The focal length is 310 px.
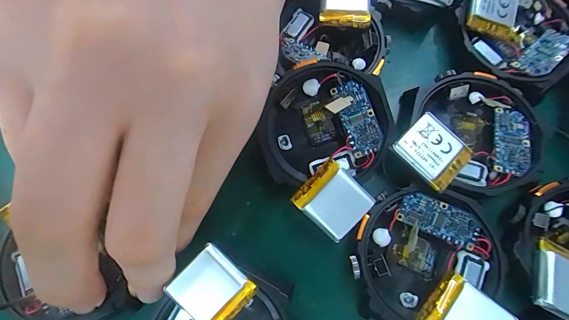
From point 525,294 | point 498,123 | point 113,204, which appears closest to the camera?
point 113,204

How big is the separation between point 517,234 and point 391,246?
0.143 feet

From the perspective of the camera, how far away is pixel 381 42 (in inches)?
5.05

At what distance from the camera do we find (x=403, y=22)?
0.136m

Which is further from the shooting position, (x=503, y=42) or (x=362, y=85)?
(x=503, y=42)

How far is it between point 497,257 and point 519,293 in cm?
1.2

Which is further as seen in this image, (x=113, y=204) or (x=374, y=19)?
(x=374, y=19)

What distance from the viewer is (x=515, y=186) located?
0.368 ft

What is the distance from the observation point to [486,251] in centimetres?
10.7

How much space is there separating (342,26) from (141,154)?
100mm

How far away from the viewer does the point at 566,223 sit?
0.113m

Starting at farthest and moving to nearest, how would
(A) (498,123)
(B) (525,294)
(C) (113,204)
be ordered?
1. (A) (498,123)
2. (B) (525,294)
3. (C) (113,204)

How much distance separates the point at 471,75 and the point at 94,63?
0.426 feet

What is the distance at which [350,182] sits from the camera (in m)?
0.110

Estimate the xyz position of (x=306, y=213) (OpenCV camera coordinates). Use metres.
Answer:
(0.008, 0.019, 0.111)

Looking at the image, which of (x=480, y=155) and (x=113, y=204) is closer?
(x=113, y=204)

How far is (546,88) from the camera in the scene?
0.124 metres

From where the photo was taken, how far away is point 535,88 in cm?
12.3

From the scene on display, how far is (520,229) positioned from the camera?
0.109 meters

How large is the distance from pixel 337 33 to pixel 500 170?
0.274 feet

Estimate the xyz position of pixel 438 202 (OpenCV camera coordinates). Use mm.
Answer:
(55, 15, 109)

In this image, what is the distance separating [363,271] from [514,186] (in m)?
0.064

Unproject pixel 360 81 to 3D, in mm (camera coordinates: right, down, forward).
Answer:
(28, -29, 114)
